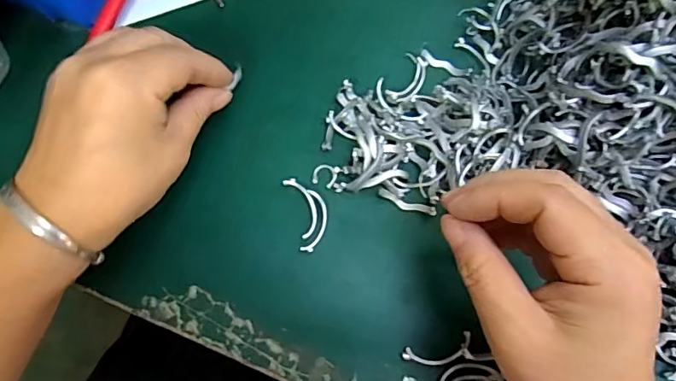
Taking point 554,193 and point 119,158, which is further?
point 119,158

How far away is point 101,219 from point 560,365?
200 millimetres

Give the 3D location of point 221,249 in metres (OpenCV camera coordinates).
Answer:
(-0.065, 0.033, 0.275)

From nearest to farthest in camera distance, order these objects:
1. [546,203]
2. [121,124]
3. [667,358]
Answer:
[546,203], [121,124], [667,358]

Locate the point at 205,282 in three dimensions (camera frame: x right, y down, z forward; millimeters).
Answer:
(-73, 50, 272)

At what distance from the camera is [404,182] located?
0.282m

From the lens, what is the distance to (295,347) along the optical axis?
0.869 ft

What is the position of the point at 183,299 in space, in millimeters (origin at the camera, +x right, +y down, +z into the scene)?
(-84, 59, 269)

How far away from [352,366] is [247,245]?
0.285ft

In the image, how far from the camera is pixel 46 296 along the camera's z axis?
0.228 m

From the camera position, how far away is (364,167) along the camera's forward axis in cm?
27.3

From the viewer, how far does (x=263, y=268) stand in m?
0.274

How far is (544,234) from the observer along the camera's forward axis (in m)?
0.188

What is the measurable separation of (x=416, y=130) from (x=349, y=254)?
8.2 cm

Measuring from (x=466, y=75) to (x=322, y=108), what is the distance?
3.49 inches

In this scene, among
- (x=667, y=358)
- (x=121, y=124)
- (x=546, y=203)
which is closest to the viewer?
(x=546, y=203)

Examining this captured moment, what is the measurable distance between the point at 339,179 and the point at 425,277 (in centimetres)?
7.3

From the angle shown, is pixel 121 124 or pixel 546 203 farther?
pixel 121 124

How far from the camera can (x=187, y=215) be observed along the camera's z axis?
27.5cm

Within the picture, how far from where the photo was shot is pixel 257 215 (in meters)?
0.278

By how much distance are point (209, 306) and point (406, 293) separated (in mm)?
108

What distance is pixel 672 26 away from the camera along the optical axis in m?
0.247

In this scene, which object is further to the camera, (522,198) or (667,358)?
(667,358)
